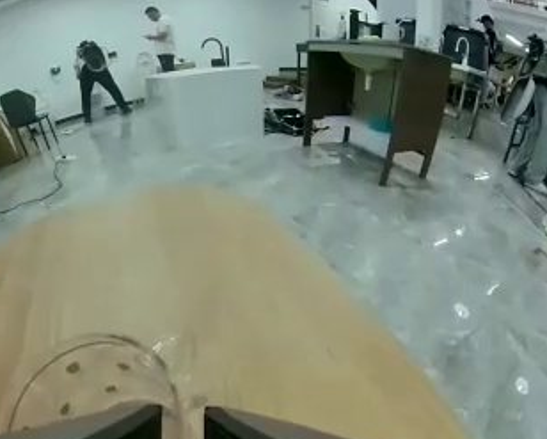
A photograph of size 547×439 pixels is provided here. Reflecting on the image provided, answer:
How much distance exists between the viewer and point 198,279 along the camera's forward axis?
0.823ft

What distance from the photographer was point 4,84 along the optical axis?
9.693 ft

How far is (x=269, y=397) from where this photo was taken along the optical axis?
6.36 inches

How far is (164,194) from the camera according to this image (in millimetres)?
405

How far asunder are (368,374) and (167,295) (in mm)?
183

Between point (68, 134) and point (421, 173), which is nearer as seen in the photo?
point (421, 173)

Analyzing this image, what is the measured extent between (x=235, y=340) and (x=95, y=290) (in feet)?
0.512

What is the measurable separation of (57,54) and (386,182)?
200.93 inches

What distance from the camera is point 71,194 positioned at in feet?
4.633

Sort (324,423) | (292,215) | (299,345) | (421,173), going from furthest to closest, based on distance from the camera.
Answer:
(421,173) → (292,215) → (299,345) → (324,423)

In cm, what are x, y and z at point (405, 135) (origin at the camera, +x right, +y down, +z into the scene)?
(71.5, -45.1, 147.7)

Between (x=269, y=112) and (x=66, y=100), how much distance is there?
151.88 inches

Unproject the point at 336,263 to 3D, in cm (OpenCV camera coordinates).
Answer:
(22.9, 15.3, 99.0)

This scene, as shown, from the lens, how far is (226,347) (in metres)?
0.191

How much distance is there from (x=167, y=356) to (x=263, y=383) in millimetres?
77

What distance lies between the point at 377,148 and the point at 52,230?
85.88 inches

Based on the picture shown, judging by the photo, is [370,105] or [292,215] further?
[370,105]

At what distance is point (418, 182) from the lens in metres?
1.667

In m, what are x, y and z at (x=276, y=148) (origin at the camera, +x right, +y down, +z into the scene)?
(0.029, -0.508, 1.996)

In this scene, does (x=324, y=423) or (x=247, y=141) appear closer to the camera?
(x=324, y=423)

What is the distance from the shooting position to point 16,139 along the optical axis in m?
2.248

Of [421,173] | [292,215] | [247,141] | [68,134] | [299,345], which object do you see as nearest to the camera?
[299,345]

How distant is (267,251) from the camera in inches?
11.67
